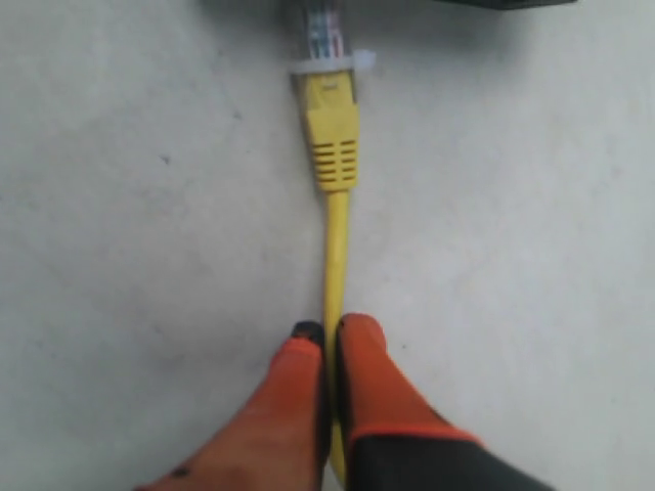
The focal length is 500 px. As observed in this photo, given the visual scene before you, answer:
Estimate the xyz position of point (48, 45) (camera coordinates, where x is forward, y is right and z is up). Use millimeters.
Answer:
(95, -52, 33)

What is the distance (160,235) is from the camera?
0.113m

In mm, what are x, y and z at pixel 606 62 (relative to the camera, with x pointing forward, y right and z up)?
(146, 80, 46)

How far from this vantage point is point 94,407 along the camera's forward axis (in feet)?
0.391

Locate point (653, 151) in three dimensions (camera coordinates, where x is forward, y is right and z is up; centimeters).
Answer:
(16.4, 10.6, 2.4)

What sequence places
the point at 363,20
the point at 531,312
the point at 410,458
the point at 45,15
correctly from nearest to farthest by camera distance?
the point at 410,458 → the point at 45,15 → the point at 363,20 → the point at 531,312

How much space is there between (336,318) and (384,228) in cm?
3.0

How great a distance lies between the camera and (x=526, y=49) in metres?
0.134

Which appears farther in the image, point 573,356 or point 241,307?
point 573,356

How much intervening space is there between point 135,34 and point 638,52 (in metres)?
0.139

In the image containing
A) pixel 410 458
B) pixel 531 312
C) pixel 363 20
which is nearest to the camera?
pixel 410 458

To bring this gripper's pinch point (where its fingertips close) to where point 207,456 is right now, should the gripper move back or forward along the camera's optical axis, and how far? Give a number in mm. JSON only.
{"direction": "back", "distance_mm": 54}

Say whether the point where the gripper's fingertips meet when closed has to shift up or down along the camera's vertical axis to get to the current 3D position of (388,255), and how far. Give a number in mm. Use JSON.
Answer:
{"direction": "up", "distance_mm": 25}

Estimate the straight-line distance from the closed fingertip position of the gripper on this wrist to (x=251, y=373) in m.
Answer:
0.025

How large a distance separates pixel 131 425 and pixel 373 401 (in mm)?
72

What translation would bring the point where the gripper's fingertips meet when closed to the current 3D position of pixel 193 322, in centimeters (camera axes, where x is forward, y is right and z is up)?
(0.2, -3.3, 1.0)

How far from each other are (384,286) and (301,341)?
0.145 ft

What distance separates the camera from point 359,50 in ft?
0.384

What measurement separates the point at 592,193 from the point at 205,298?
0.122 meters

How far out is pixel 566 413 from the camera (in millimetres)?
189

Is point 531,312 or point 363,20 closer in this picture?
point 363,20

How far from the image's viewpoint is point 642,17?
146mm

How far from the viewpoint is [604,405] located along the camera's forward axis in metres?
0.196

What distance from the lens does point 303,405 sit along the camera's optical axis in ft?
0.262

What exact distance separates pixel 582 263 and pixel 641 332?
1.95 inches

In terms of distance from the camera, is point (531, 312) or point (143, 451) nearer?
point (143, 451)

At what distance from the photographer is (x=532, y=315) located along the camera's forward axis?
0.166 m
